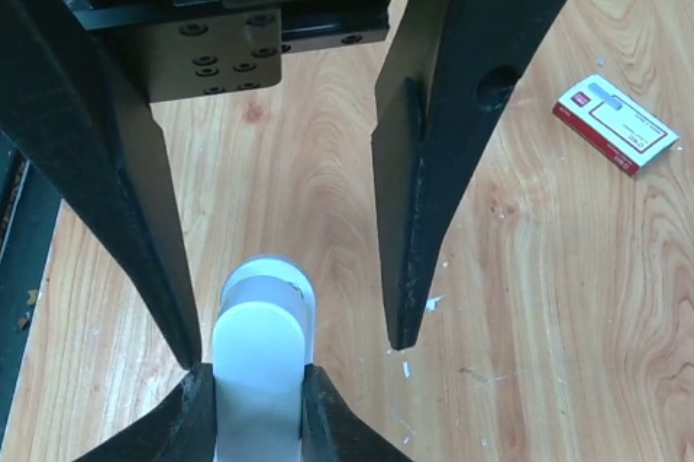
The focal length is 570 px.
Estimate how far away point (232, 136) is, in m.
0.371
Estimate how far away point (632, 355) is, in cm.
31.0
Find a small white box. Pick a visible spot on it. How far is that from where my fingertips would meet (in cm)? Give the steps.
Where the fingertips would meet: at (259, 380), depth ≈ 14.9 cm
Small white box: at (596, 107), depth ≈ 36.2 cm
Ahead = object depth − fingertip depth = 36.2 − 14.9 = 21.3 cm
Right of the fingertips ≈ 20.9 cm
Down from the fingertips ≈ -14.8 cm
Total distance = √(ahead² + right² + down²) = √(21.3² + 20.9² + (-14.8)²) = 33.3 cm
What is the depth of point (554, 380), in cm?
30.4
